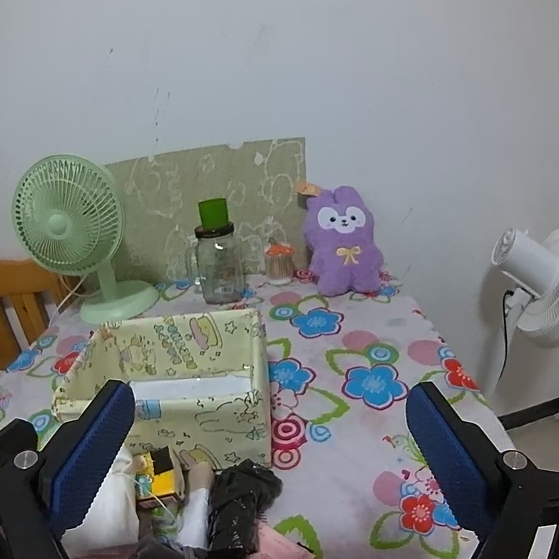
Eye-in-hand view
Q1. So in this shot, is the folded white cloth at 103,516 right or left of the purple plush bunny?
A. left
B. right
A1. A

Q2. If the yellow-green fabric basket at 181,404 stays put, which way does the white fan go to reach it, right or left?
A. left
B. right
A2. A

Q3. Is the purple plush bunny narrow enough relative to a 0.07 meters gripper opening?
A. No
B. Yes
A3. A

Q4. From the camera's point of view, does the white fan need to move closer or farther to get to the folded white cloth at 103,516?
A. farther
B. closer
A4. B

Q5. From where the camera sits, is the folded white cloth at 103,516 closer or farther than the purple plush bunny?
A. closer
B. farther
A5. A

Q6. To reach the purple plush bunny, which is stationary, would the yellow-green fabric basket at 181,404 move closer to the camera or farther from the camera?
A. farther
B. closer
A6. A

